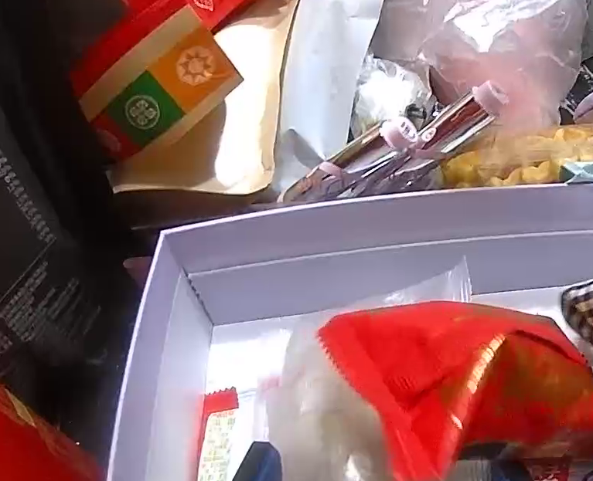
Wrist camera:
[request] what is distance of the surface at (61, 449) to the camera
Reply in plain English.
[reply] It's about 4.9 in away.
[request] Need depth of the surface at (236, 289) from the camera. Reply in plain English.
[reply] It's roughly 7.2 in from the lens.
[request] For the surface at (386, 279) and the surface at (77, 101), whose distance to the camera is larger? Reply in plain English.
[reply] The surface at (386, 279), by depth.
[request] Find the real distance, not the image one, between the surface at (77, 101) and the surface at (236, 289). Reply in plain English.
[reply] approx 3.7 in
